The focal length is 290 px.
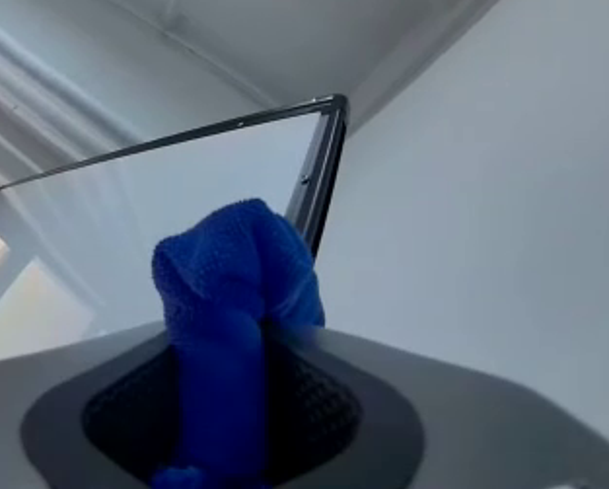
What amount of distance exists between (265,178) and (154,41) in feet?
6.485

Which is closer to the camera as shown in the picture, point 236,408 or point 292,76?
point 236,408

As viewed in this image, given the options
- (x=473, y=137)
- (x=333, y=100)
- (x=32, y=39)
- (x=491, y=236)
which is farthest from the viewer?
(x=32, y=39)

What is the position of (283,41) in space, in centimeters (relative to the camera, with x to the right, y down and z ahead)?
(-7.9, -126.7, 160.1)

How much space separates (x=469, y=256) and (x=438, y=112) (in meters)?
0.458

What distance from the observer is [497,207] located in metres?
0.505

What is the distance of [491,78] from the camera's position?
0.616 metres

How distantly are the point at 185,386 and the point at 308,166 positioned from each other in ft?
0.500

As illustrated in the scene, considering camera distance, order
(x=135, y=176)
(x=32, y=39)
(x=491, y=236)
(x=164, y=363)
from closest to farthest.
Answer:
(x=164, y=363) → (x=135, y=176) → (x=491, y=236) → (x=32, y=39)

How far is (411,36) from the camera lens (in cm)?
147.1

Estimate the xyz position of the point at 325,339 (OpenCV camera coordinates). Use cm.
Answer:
(0.7, 3.0, 9.6)

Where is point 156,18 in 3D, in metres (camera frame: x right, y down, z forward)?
(-0.966, -1.550, 1.475)

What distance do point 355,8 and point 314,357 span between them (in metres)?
1.909

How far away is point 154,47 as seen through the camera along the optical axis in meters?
1.439

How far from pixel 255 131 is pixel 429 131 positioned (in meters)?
0.672

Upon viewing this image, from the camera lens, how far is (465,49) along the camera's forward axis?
755mm

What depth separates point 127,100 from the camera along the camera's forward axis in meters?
1.302

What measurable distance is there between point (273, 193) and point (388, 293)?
49.1 cm

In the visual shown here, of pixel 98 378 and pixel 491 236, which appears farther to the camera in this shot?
pixel 491 236

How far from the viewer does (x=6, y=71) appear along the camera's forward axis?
598mm

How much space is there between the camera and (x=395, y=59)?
5.013 ft

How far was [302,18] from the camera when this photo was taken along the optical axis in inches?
57.90

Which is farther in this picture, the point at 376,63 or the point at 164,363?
the point at 376,63
